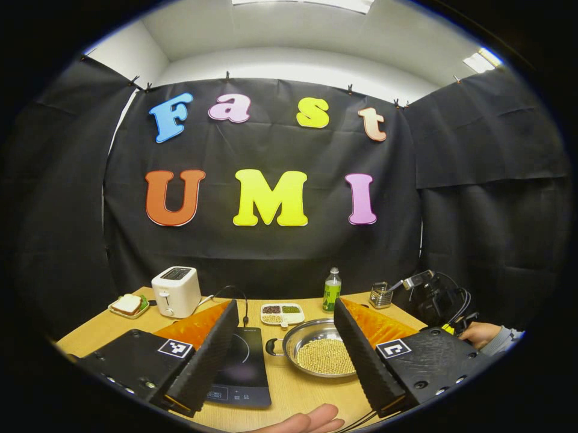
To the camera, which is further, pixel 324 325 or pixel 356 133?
pixel 356 133

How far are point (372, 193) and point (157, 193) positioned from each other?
107.8 centimetres

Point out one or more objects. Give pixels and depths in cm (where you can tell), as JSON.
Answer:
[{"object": "cooktop", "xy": [241, 367]}, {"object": "pot", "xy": [321, 354], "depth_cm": 33.9}, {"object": "sandwich plate", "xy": [127, 305]}]

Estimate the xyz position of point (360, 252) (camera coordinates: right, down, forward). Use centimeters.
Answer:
(36.2, 20.6, 91.5)

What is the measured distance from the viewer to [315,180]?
0.908 m

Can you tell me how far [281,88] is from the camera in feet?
3.000

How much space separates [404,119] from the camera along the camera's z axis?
1.040 m

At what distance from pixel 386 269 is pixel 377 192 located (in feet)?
1.592

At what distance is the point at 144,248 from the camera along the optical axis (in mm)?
712

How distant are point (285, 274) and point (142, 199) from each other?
799 millimetres

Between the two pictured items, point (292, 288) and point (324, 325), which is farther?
point (292, 288)

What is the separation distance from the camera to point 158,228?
0.741 meters

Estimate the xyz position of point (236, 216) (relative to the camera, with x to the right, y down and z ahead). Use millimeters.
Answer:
(-235, 1, 838)

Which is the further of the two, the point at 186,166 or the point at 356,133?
the point at 356,133

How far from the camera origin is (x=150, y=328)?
37.8 centimetres

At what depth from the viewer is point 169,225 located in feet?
2.494

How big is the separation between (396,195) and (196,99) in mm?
1292

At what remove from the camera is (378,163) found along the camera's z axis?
37.66 inches
